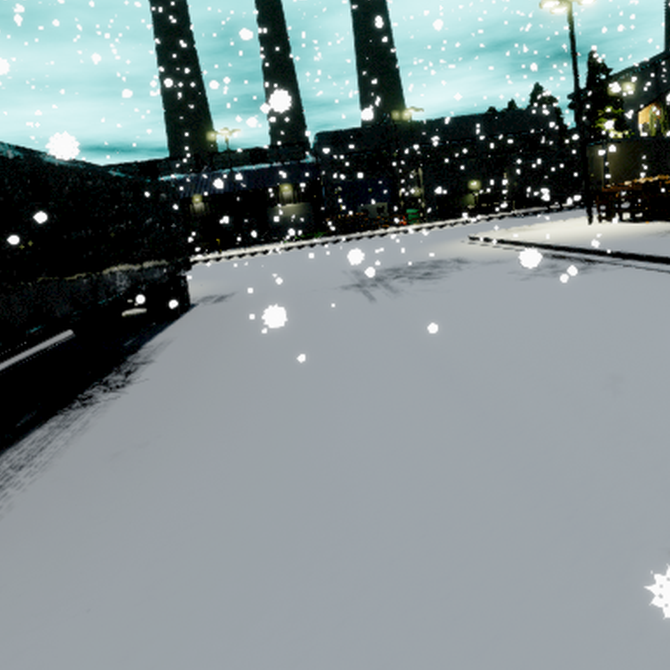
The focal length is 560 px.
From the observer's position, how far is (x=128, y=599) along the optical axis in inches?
163

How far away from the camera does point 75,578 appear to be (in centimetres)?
453

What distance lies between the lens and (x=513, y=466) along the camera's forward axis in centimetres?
483

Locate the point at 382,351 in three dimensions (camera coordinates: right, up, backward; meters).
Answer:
(0.84, -0.23, -9.29)

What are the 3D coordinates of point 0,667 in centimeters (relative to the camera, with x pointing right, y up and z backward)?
(-192, -190, -378)

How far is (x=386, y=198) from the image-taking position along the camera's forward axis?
179ft

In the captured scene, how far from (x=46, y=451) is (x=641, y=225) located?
2027 cm

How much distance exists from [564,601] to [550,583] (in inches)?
6.1

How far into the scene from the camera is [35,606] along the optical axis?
430cm

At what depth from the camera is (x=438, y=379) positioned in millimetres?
7428

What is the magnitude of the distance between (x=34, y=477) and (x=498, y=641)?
5.38 m

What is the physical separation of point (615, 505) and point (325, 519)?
2.18 metres

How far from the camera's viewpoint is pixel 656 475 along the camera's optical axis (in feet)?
14.0

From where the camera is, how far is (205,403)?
8.16 meters

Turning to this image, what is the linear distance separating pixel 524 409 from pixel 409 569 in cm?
274

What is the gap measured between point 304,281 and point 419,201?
1275 inches

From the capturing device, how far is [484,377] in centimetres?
716

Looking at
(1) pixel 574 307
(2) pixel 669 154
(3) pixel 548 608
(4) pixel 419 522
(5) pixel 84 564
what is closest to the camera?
(3) pixel 548 608

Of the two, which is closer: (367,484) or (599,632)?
(599,632)

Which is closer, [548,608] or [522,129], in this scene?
[548,608]

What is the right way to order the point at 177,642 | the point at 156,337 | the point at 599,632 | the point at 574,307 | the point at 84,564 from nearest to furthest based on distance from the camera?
the point at 599,632, the point at 177,642, the point at 84,564, the point at 574,307, the point at 156,337

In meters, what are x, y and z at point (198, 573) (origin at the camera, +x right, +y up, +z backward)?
(-0.93, -1.63, -4.29)

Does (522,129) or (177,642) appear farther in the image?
(522,129)
